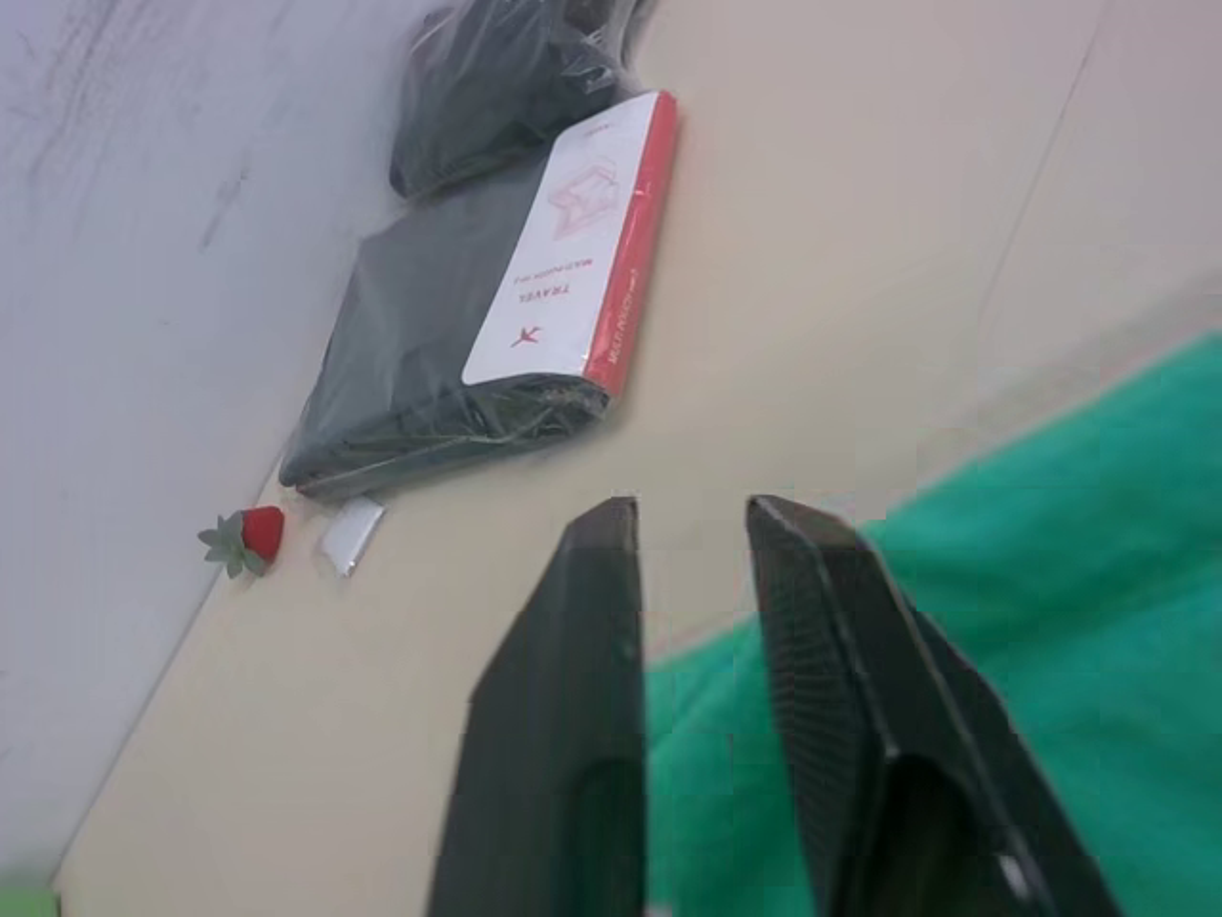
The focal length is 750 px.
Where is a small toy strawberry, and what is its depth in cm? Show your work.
Location: (243, 539)
Edges: (208, 552), (281, 537)
Size in the image = √((281 - 208)² + (552 - 537)²) = 75 px
Physical size ≈ 4.4 cm
Depth = focal length × physical size / size in the image = 750 × 4.4 / 75 = 44.0 cm
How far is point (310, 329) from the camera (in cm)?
46.6
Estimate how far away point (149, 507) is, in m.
0.431
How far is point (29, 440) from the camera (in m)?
0.390
